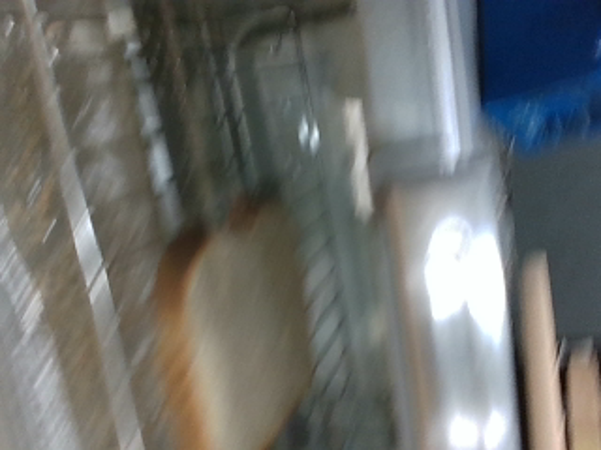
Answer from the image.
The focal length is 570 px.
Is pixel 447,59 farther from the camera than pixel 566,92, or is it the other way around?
Pixel 566,92
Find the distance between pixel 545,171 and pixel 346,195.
182 mm
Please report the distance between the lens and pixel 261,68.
372 mm
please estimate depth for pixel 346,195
388 mm
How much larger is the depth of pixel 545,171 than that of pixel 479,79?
263 mm
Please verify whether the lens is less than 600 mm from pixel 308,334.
Yep
